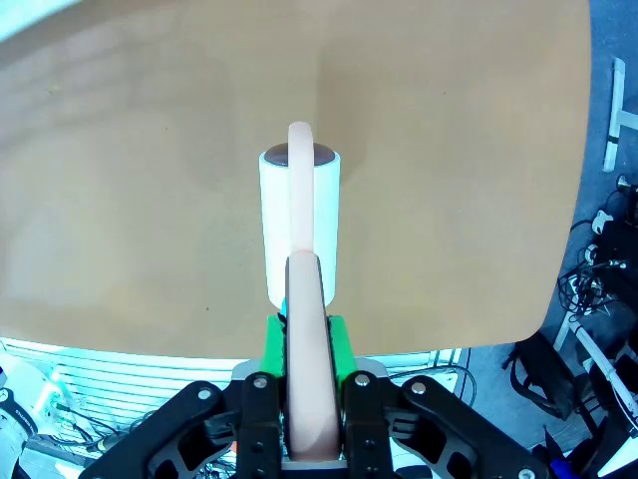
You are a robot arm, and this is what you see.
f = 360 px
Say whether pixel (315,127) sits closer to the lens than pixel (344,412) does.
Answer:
No.
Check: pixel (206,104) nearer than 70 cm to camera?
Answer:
Yes.
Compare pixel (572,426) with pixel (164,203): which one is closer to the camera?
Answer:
Pixel (164,203).
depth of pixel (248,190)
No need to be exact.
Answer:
Roughly 36 cm.
